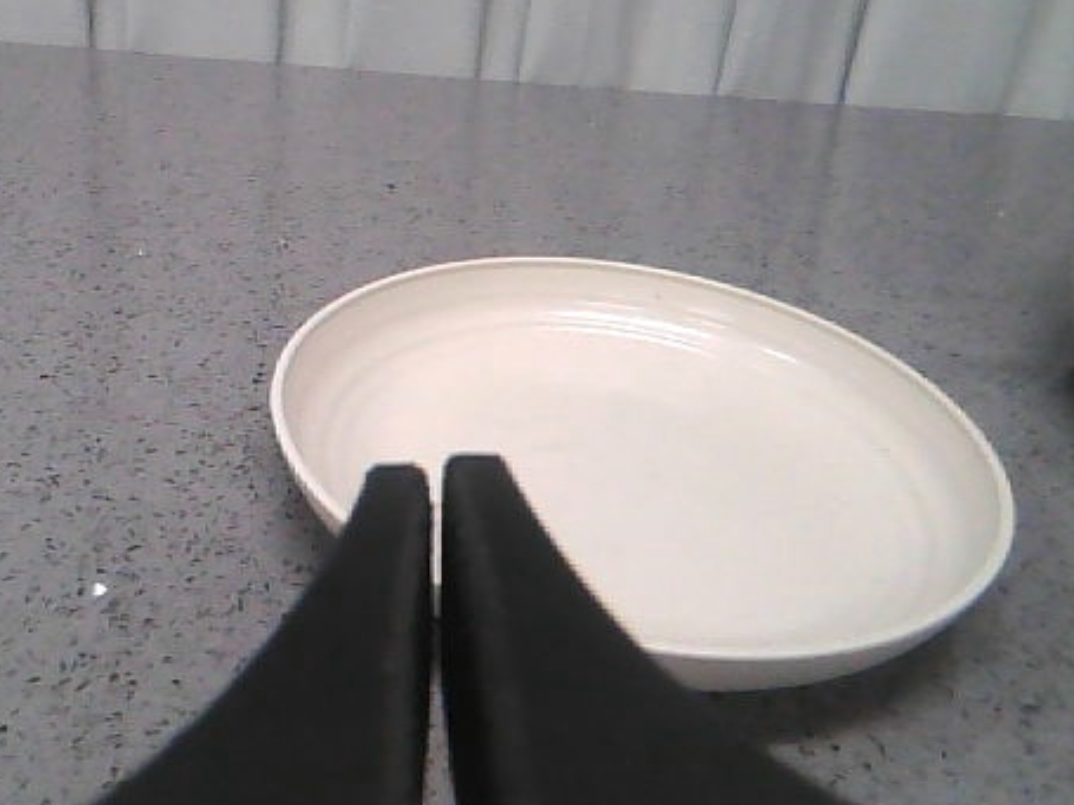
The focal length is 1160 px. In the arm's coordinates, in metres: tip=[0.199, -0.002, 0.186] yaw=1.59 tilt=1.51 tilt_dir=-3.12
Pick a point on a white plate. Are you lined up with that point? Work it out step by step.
White plate: at (773, 499)
Where the gripper would land, going straight down: below the image
Gap right in the image ~ 0.107 m
Gap up in the image ~ 0.167 m
Image right, in the arm's axes = (cos(yaw), sin(yaw)) = (cos(1.59), sin(1.59)) = (-0.019, 1.000)
Image up, in the arm's axes = (-sin(yaw), cos(yaw)) = (-1.000, -0.019)
Move = gap right * image right + gap up * image up = 0.107 * (-0.019, 1.000) + 0.167 * (-1.000, -0.019) = (-0.169, 0.104) m
Goal = tip + move = (0.199, -0.002) + (-0.169, 0.104) = (0.030, 0.102) m
Length of the move = sqrt((-0.169)**2 + 0.104**2) = 0.198 m
Lined up (within 0.02 m)? 0.198 >= 0.02, so no
